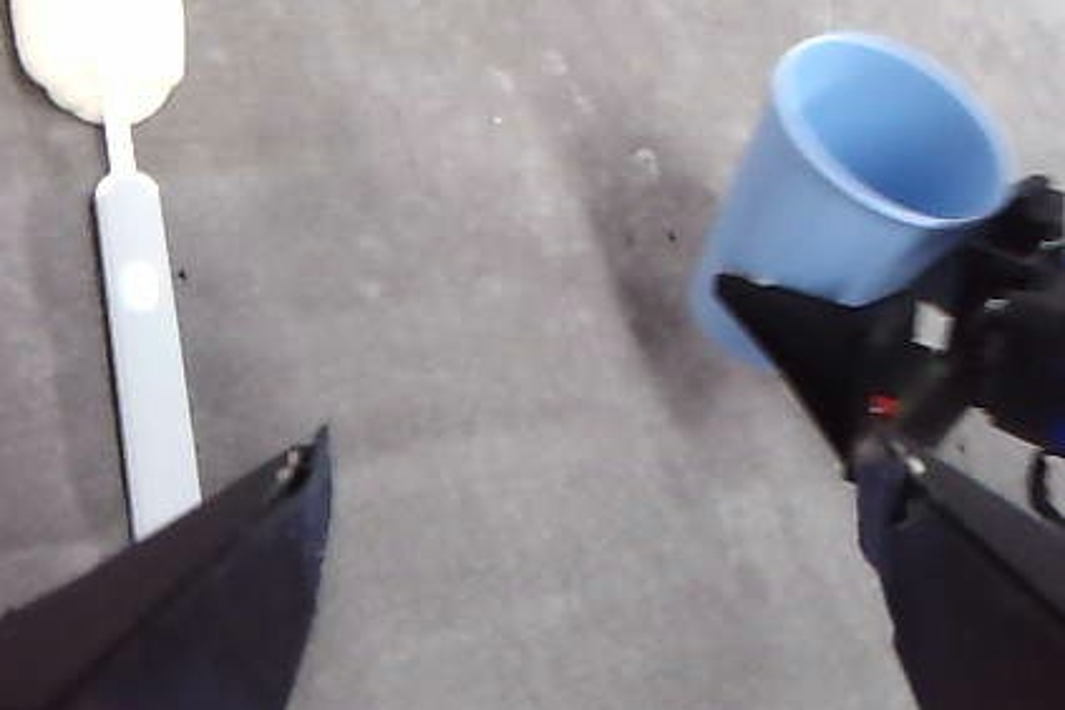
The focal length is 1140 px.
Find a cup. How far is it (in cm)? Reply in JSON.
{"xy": [874, 159], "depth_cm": 43.6}
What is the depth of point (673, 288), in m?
0.49
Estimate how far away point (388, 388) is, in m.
0.39
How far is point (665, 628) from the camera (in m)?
0.40
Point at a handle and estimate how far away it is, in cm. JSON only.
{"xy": [142, 318], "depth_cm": 34.3}
